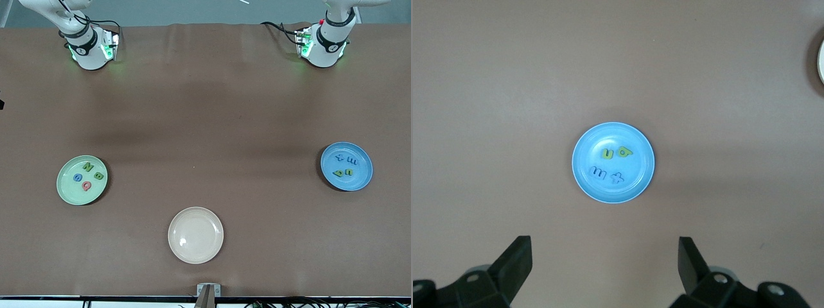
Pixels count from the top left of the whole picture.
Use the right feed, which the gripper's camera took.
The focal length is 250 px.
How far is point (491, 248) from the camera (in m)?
0.654
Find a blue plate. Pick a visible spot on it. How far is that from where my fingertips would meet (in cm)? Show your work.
Where the fingertips would meet: pixel (604, 251), depth ≈ 16.4 cm
Blue plate: pixel (605, 135), depth ≈ 61.3 cm
Forward = object depth - fingertip depth = 61.3 - 16.4 = 44.9 cm
Right of the fingertips ≈ -2.6 cm
Down from the fingertips ≈ -11.6 cm
Total distance = √(forward² + right² + down²) = √(44.9² + (-2.6)² + (-11.6)²) = 46.4 cm
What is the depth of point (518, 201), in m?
0.639
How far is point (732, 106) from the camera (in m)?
0.616
